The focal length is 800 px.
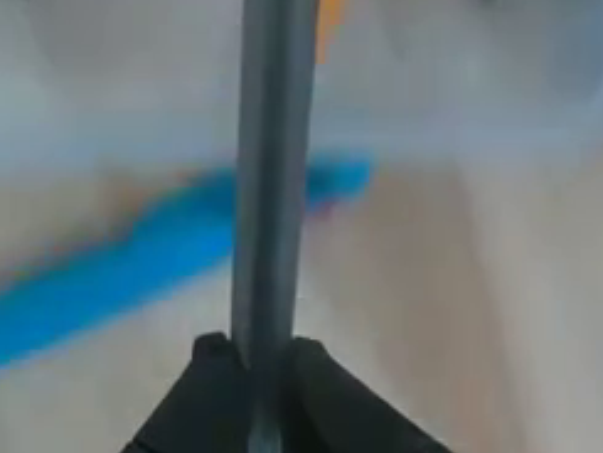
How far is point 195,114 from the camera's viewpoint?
0.17m

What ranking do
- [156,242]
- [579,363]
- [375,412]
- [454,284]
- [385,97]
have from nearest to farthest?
[375,412], [156,242], [385,97], [454,284], [579,363]

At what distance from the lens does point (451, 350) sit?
0.21 meters

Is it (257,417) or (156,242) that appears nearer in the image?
(257,417)

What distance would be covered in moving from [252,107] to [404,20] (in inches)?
3.60

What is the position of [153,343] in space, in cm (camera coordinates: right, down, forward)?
(-3.4, 2.7, 17.9)

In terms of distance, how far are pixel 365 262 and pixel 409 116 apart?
0.116ft

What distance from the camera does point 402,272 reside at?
199 millimetres

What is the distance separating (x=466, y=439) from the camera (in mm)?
219

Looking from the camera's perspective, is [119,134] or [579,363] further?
[579,363]

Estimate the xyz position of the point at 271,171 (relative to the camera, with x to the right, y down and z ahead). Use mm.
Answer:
(-4, -7, 96)

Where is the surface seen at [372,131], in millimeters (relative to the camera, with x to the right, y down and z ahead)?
(15, -21, 186)

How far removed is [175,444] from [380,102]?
125 mm

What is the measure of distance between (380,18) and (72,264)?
0.08 meters

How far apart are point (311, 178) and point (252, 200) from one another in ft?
0.27

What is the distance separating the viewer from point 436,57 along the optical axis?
180 millimetres

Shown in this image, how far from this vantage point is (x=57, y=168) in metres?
0.16

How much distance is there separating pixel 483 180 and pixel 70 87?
0.10 metres

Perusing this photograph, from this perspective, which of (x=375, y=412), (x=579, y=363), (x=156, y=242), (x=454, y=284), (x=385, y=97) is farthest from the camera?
(x=579, y=363)

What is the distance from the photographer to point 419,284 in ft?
0.66

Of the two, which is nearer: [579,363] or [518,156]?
[518,156]

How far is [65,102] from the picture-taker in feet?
0.52

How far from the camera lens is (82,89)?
160mm
